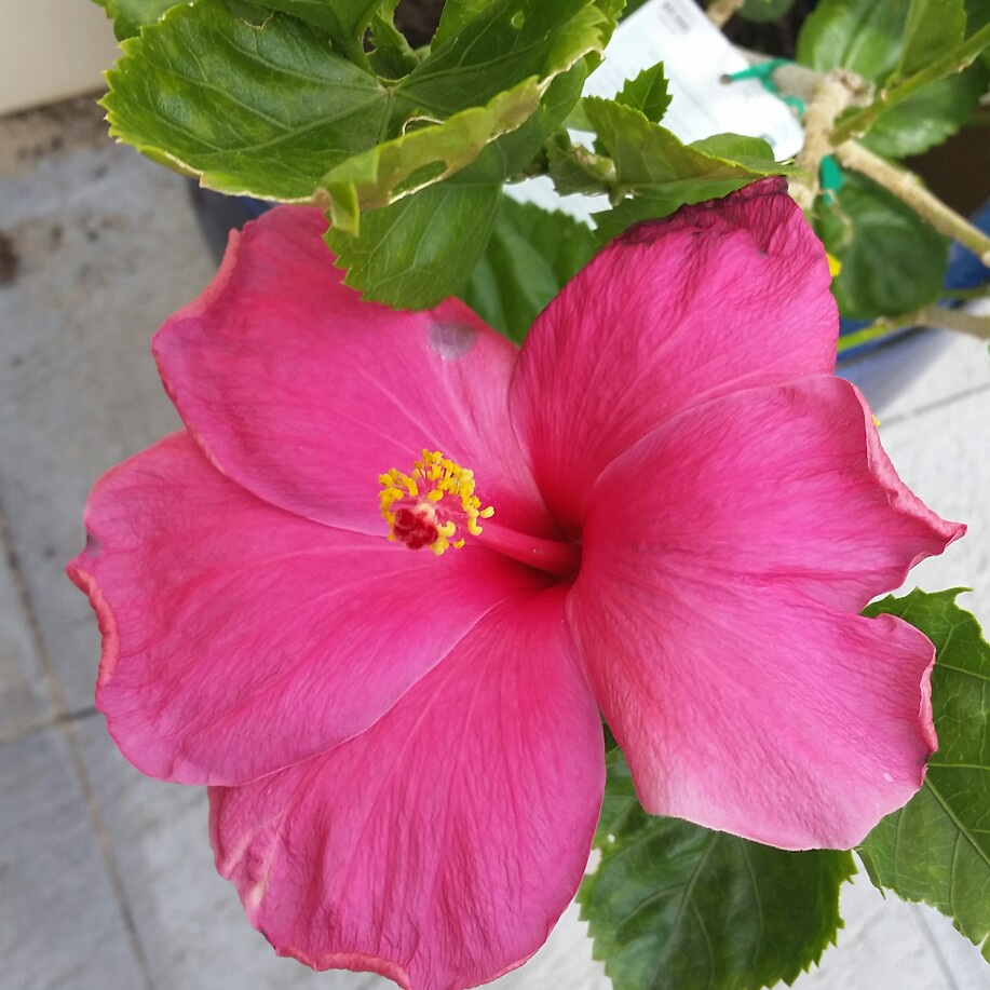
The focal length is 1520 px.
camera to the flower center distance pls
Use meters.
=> 0.22 m
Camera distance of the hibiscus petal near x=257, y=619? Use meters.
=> 0.23 m
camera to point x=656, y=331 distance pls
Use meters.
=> 0.22 m
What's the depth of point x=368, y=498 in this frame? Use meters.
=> 0.24 m
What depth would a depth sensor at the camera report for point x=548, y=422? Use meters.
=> 0.24 m
